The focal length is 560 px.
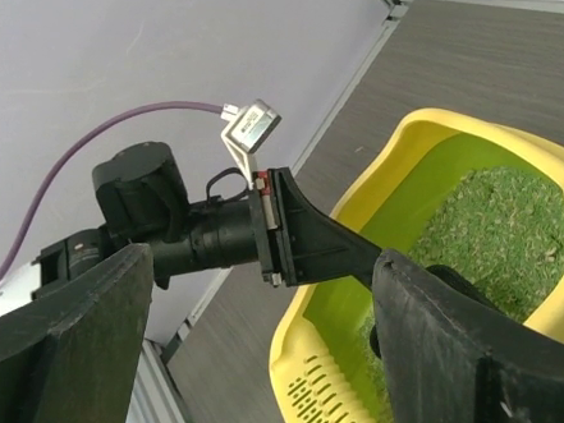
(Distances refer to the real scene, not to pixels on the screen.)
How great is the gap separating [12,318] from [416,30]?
2.661 feet

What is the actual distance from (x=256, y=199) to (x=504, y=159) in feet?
0.90

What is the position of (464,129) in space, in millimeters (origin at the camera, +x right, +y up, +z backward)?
(158, 71, -478)

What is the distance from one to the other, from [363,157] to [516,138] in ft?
1.14

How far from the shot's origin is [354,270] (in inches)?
18.69

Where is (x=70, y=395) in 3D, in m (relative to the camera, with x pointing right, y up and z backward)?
(-0.035, -0.030, -0.092)

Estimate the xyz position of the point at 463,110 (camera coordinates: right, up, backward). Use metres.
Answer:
(0.224, 0.125, -0.681)

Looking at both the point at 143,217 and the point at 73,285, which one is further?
the point at 143,217

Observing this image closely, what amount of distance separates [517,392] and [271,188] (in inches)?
15.67

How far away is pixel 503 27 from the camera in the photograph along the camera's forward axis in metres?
0.69

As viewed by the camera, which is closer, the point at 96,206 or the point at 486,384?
the point at 486,384

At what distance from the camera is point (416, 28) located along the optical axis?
813 millimetres

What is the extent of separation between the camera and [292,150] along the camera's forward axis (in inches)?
37.63

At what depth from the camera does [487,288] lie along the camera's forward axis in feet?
1.75

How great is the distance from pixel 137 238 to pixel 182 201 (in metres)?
0.05

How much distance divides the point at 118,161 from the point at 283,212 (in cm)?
14.1

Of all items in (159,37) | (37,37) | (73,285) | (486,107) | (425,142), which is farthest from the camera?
(159,37)

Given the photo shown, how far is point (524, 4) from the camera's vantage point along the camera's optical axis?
68.3 centimetres

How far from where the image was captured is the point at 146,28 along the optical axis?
764mm

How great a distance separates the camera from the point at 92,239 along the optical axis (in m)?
0.48

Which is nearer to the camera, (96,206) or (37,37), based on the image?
(37,37)

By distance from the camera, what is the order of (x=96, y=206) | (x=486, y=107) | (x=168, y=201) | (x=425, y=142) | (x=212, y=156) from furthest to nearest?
(x=212, y=156), (x=96, y=206), (x=486, y=107), (x=425, y=142), (x=168, y=201)

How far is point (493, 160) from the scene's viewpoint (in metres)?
0.57
